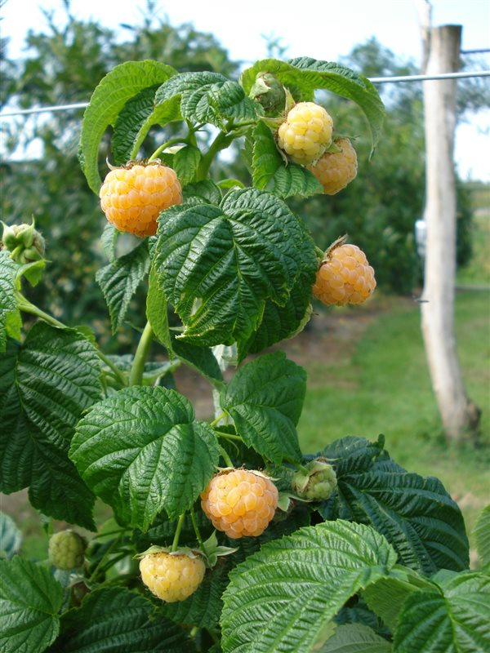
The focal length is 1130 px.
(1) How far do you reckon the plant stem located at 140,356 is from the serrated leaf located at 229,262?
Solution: 7.4 centimetres.
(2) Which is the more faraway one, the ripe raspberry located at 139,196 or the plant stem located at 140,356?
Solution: The plant stem.
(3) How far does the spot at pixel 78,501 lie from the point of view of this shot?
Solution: 34.8 centimetres.
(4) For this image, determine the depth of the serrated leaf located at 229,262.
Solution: 29.2 centimetres.
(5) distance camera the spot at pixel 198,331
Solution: 29.1 centimetres.
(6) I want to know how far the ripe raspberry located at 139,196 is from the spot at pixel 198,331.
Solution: 4.0 centimetres.
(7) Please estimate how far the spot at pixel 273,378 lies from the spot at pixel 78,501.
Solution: 7.4 centimetres.
